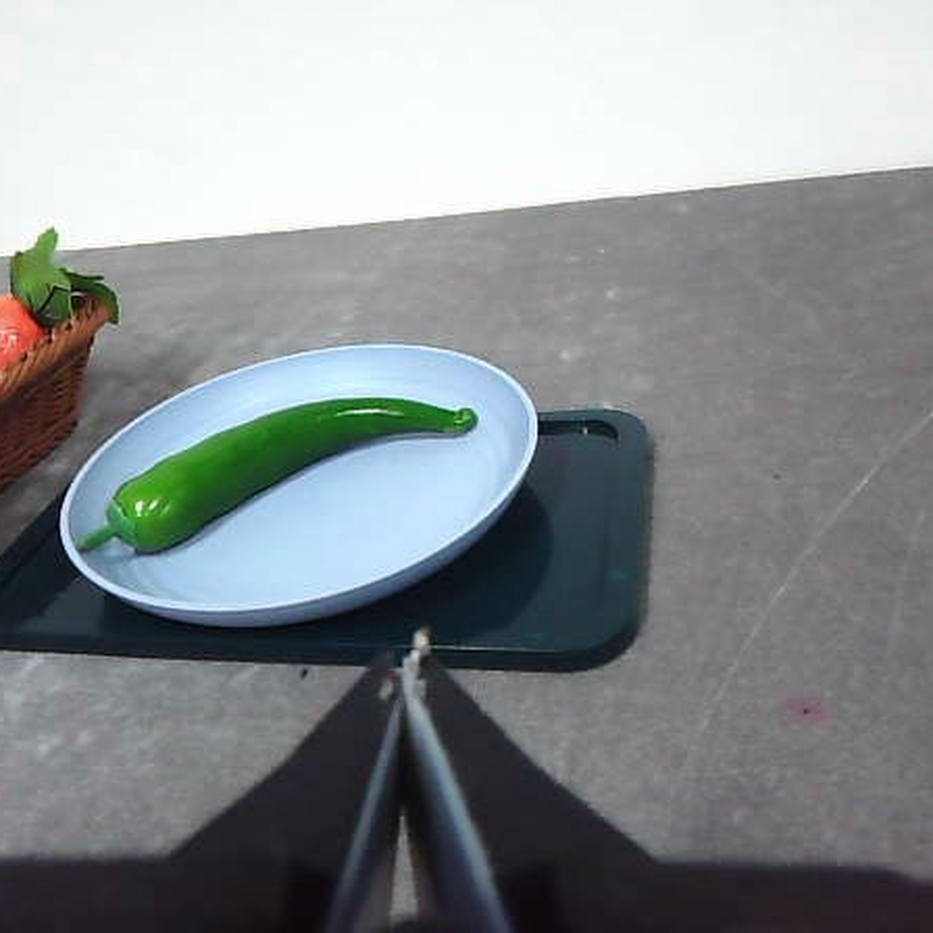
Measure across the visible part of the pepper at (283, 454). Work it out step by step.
Real size ≈ 14.7 cm
Edges: (103, 525), (419, 402)
Apparent size = √((419 - 103)² + (525 - 402)²) = 339 px
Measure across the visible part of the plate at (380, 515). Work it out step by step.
Real size ≈ 19.1 cm
Edges: (63, 547), (535, 429)
Apparent size = √((535 - 63)² + (547 - 429)²) = 487 px
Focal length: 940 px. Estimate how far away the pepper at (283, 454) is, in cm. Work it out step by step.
Distance from the camera = focal length · real size / apparent size = 940 · 14.7 / 339 = 40.8 cm
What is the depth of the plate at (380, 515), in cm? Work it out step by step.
Distance from the camera = focal length · real size / apparent size = 940 · 19.1 / 487 = 36.9 cm
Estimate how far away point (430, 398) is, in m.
0.438
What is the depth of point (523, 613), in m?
0.322
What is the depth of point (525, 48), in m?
0.662
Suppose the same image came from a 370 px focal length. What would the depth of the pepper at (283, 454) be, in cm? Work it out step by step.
Distance from the camera = focal length · real size / apparent size = 370 · 14.7 / 339 = 16.0 cm
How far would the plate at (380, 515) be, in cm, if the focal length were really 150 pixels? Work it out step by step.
Distance from the camera = focal length · real size / apparent size = 150 · 19.1 / 487 = 5.9 cm
